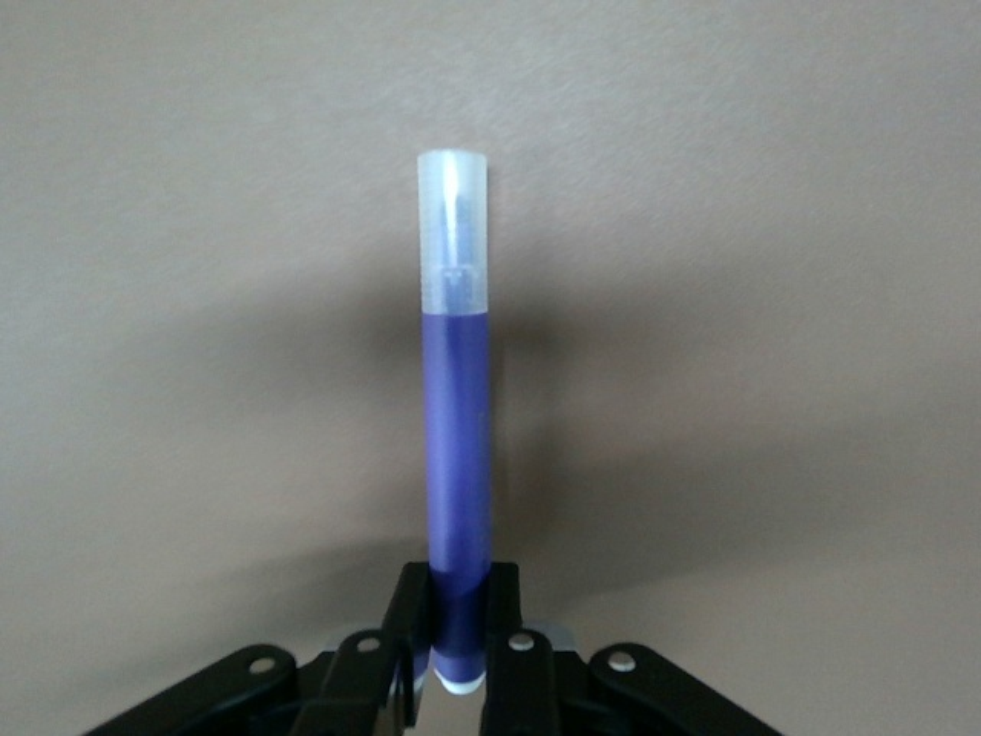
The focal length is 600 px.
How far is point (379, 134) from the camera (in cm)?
13.7
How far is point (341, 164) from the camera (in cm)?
13.9
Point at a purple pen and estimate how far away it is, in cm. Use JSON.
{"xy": [451, 175], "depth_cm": 12.6}
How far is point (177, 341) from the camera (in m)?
0.148
